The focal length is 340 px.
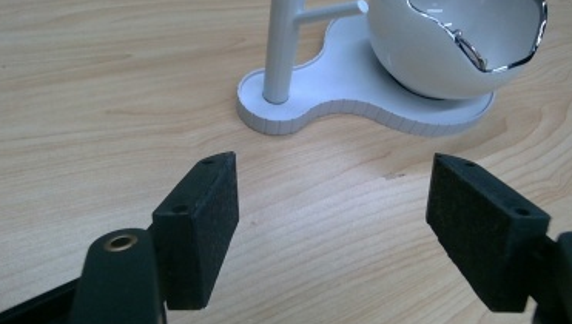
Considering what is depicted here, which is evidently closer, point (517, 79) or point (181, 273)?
point (181, 273)

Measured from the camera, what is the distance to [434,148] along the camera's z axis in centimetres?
26.9

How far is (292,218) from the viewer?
218 millimetres

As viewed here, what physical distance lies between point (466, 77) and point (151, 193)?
22.4 cm

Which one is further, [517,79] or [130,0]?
[517,79]

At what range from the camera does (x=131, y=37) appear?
11.42 inches

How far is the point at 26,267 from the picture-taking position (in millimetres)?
181

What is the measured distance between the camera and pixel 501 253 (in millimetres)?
68

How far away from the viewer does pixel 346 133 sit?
0.264 m

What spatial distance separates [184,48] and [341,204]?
0.190 m

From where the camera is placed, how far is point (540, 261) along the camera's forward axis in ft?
0.212

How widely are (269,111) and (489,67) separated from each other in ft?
0.650

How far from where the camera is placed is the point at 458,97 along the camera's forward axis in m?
0.249

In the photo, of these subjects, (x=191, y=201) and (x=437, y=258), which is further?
(x=437, y=258)

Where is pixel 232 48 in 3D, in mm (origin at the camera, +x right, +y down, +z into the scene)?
(-48, -102, 302)

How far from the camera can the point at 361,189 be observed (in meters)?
0.238

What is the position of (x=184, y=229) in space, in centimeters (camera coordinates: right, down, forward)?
(-2.1, 1.4, 7.0)

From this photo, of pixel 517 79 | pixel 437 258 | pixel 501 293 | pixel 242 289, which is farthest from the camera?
pixel 517 79

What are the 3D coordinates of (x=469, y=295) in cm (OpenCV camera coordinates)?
(11.6, 8.4, 20.5)

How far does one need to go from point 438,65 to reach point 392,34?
0.040 meters

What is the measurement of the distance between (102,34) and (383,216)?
271 millimetres

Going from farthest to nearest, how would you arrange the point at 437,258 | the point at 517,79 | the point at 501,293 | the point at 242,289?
1. the point at 517,79
2. the point at 437,258
3. the point at 242,289
4. the point at 501,293

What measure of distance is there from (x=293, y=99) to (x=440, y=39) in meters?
0.110
